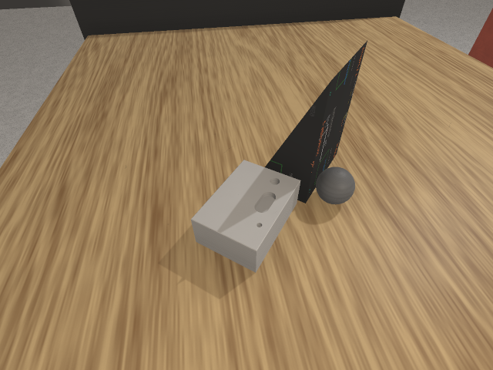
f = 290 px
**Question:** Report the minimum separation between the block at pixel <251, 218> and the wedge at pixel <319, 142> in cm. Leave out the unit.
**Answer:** 0.5

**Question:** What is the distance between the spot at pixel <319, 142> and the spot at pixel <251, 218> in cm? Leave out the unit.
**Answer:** 9.1

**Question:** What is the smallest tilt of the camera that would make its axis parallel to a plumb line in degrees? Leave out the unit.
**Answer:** 45

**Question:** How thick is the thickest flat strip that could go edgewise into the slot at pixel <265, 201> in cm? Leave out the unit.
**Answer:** 1.3

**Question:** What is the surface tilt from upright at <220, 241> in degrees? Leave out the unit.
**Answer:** 0

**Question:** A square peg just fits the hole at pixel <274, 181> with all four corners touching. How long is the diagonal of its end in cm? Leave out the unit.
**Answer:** 1.0

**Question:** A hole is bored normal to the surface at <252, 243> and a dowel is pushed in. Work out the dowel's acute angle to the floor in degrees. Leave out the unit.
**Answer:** 89

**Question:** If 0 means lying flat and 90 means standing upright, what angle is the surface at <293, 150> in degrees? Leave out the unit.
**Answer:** 90

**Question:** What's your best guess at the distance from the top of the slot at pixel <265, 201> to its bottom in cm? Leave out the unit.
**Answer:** 0.6

